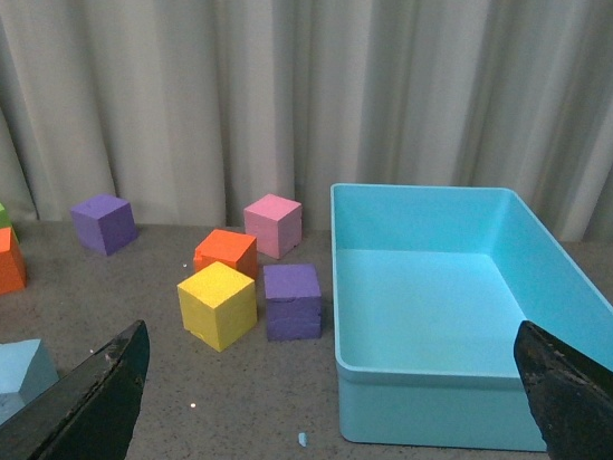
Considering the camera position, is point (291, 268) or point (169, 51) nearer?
point (291, 268)

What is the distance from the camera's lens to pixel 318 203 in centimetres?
72.7

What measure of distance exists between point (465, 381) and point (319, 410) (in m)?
0.144

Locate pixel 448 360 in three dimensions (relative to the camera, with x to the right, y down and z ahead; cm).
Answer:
(14.6, 13.4, 46.3)

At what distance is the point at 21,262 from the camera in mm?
574

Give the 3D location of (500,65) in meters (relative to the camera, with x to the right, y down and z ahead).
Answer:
(0.270, -0.230, 0.630)

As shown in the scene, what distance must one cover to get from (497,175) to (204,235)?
18.31 inches

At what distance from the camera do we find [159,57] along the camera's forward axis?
57.2cm

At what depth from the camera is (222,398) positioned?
16.32 inches

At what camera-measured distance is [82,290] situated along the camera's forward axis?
21.85 inches

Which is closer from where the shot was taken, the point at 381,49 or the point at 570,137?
the point at 381,49

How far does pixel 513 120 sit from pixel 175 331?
552mm

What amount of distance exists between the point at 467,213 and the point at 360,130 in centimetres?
18.7

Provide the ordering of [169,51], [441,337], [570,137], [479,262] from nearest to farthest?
[441,337], [169,51], [479,262], [570,137]

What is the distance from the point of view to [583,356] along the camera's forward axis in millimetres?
88

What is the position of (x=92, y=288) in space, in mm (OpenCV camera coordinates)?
(-276, 75, 557)

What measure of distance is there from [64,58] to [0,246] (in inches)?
10.09

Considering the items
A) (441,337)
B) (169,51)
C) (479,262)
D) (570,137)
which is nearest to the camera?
(441,337)

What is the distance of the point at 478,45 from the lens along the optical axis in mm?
574

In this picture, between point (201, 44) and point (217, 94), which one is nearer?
point (201, 44)

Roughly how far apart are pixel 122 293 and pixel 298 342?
0.785 feet

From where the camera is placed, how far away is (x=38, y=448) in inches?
2.41

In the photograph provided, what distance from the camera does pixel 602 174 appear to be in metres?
0.665
